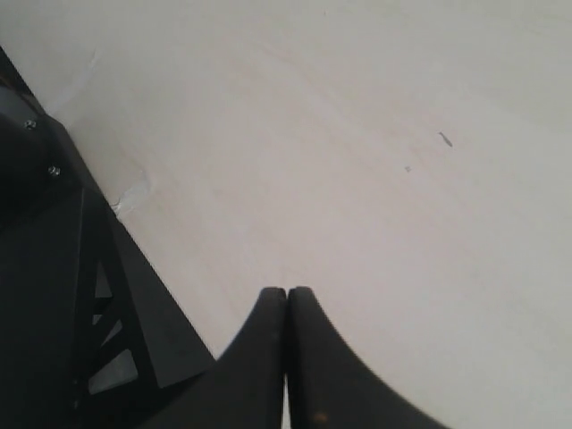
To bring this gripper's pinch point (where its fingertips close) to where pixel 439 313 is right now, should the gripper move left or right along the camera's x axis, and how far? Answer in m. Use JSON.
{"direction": "right", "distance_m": 0.090}

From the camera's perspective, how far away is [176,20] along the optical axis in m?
0.456

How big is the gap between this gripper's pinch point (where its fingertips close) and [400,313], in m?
0.170

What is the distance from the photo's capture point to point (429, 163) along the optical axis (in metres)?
0.302

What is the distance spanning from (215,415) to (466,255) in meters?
0.240

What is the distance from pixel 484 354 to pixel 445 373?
0.94 inches

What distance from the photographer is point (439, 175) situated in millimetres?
296

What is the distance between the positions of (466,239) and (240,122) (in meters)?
0.200

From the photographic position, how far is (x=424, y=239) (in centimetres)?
28.3

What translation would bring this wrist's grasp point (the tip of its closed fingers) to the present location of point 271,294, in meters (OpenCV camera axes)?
(-0.005, -0.009, -0.010)

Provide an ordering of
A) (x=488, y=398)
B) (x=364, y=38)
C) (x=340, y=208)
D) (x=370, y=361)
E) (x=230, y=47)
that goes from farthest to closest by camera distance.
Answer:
(x=230, y=47) > (x=364, y=38) > (x=340, y=208) > (x=370, y=361) > (x=488, y=398)

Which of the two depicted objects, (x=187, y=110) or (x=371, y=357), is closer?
(x=371, y=357)

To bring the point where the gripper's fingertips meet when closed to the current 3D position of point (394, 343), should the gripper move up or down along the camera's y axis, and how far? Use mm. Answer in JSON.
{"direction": "down", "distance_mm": 54}

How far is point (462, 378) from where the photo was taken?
246 millimetres

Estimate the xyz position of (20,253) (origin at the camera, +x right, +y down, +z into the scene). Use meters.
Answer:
(-0.225, 0.048, 0.378)

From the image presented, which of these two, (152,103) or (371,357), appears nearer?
(371,357)

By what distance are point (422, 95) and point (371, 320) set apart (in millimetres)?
166

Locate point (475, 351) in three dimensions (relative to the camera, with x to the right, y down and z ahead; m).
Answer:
(0.107, 0.087, 0.249)

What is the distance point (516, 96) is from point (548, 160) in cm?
5.1

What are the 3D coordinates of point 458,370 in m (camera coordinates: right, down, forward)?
(0.097, 0.097, 0.249)

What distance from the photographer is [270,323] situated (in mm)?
94

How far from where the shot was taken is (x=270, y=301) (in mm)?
105

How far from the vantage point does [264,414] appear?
0.208 ft

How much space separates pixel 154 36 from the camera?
458mm

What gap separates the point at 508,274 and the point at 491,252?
0.016 meters

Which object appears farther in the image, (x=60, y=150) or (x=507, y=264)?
(x=60, y=150)

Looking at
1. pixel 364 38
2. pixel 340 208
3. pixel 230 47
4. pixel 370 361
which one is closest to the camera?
pixel 370 361
